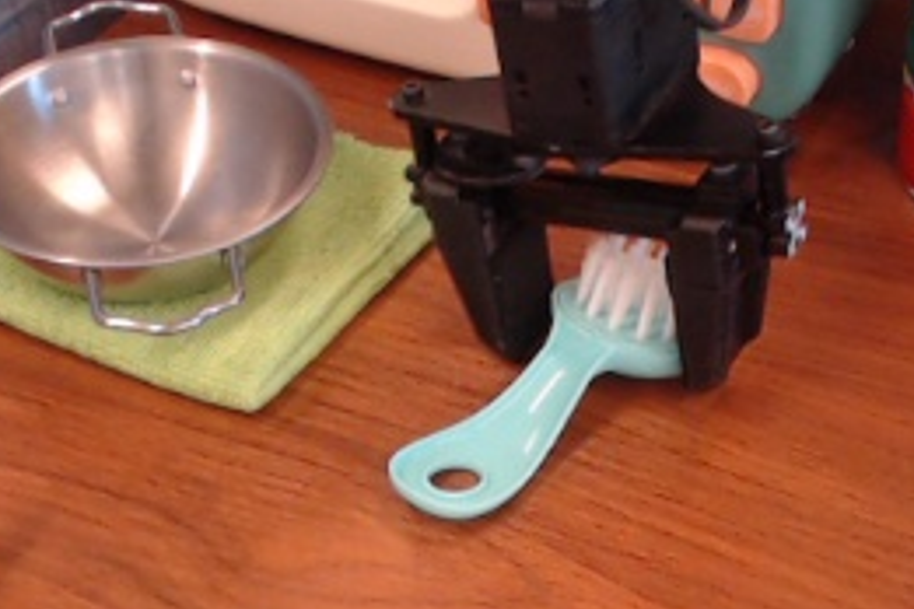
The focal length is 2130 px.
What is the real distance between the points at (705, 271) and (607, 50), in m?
0.055
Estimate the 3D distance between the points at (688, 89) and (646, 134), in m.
0.020
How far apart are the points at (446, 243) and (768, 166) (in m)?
0.087
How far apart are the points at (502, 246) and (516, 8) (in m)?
0.074
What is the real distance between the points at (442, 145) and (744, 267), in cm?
8.0
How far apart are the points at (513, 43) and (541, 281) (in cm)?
8.6
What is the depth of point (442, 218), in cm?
51.1
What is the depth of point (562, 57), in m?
0.465
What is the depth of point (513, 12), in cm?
46.3
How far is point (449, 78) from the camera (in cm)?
50.9
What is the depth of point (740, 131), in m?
0.472
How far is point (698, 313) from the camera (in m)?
0.494
